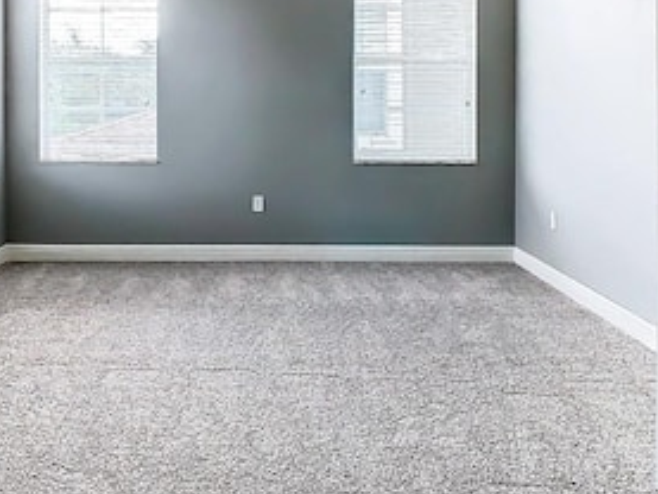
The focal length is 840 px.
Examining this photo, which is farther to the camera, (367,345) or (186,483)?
(367,345)

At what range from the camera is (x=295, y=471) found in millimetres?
2717

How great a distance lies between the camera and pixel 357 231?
20.6 ft

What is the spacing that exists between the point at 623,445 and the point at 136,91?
4.20 meters

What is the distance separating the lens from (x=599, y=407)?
339cm

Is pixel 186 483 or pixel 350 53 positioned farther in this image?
pixel 350 53

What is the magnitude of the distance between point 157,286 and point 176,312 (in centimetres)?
68

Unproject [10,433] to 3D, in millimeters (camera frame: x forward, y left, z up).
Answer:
(2914, 1107, -640)

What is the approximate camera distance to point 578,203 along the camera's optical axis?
513 centimetres

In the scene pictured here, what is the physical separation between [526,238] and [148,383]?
344 centimetres

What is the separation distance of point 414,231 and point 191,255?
1652 mm

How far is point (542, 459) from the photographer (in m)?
2.88

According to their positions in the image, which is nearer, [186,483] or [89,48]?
[186,483]

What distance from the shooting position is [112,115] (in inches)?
236

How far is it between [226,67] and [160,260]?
4.91 feet

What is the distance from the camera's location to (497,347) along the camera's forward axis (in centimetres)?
414

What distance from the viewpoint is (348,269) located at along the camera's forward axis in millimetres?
5969

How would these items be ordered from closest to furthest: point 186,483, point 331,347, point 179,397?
1. point 186,483
2. point 179,397
3. point 331,347

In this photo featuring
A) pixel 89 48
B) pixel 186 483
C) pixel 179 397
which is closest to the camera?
pixel 186 483

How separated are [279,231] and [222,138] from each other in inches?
31.7

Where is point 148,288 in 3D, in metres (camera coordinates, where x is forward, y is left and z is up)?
(5.25, 1.14, -0.25)

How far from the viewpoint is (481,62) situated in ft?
20.2

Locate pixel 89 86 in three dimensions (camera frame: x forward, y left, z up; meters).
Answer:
(5.96, 1.78, 1.18)
